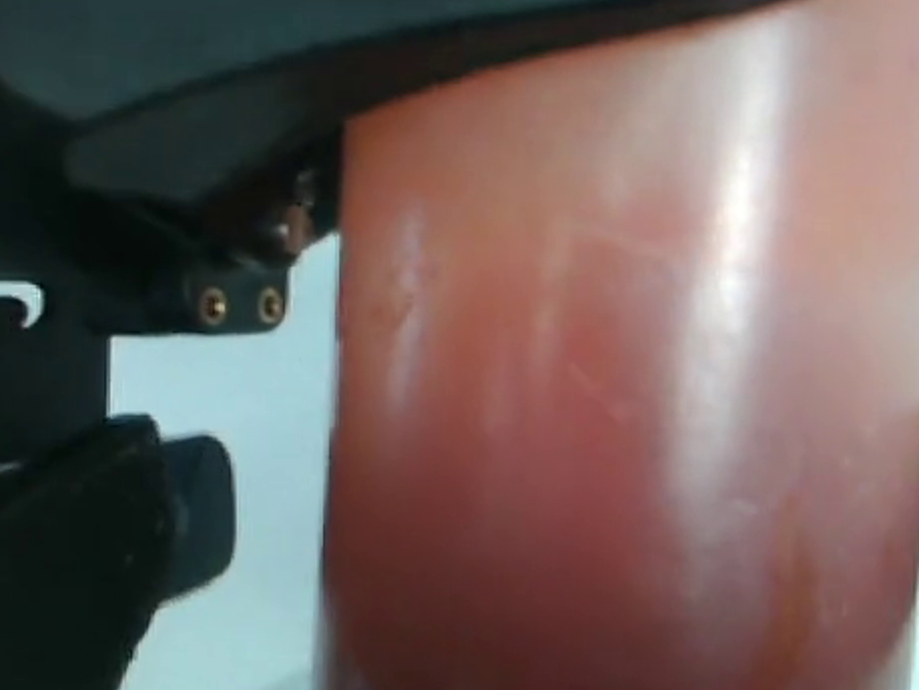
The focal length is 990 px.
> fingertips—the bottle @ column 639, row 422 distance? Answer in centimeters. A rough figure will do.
4 cm, roughly.
